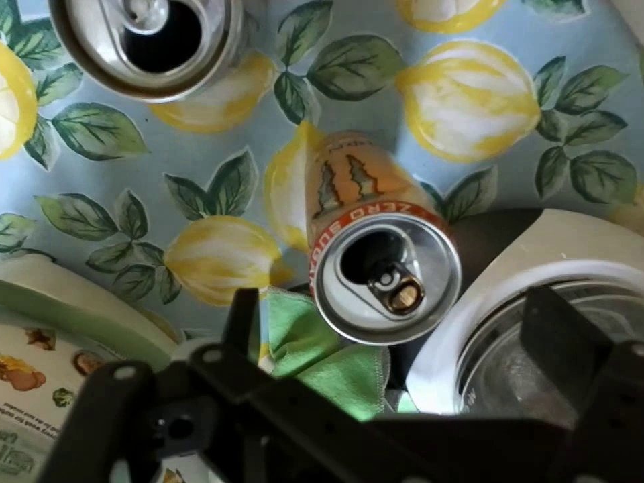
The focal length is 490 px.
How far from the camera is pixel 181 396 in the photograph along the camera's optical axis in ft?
0.359

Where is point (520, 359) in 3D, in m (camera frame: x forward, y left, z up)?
(0.301, -0.119, -0.071)

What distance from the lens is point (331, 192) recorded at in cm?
21.4

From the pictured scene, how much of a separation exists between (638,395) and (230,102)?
0.263m

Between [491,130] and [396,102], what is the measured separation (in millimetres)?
64

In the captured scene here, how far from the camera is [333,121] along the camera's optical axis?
1.014 feet

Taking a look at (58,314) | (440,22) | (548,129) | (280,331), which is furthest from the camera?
(280,331)

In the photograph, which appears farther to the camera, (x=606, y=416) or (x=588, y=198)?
(x=588, y=198)

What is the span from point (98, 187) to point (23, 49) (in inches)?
3.52

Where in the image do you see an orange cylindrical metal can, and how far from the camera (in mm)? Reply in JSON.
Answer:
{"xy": [382, 234], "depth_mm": 178}

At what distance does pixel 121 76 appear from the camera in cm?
15.1

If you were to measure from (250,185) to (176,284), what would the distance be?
0.305 ft

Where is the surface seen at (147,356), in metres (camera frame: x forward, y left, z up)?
(0.276, 0.100, -0.066)

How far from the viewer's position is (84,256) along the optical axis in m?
0.337

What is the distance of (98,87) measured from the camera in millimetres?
293

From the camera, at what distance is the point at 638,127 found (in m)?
0.318

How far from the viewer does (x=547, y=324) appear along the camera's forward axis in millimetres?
146

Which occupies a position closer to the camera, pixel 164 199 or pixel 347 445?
pixel 347 445
